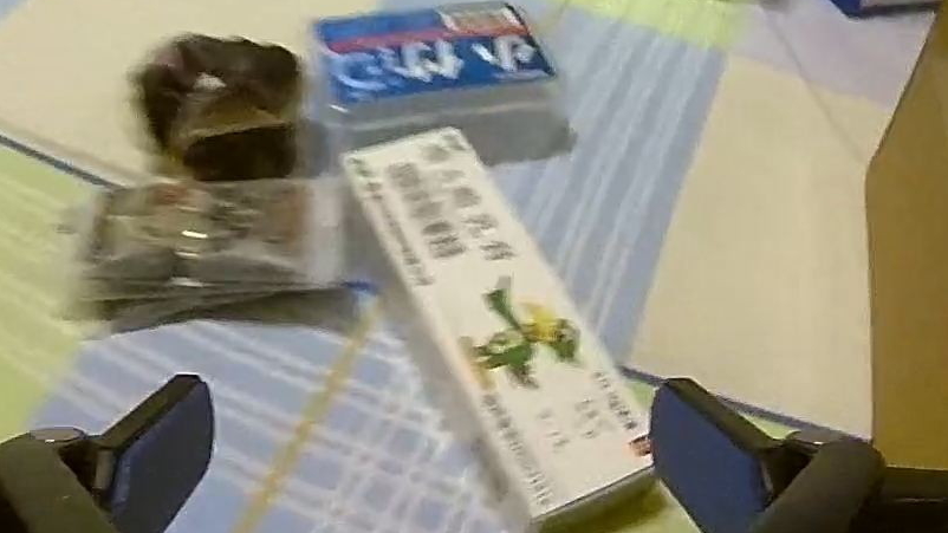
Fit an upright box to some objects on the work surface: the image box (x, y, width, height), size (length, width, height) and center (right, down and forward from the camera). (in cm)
1. clear plastic packet: [72, 178, 274, 151]; [8.0, 3.5, 2.1]; [-7.9, -0.2, 25.7] cm

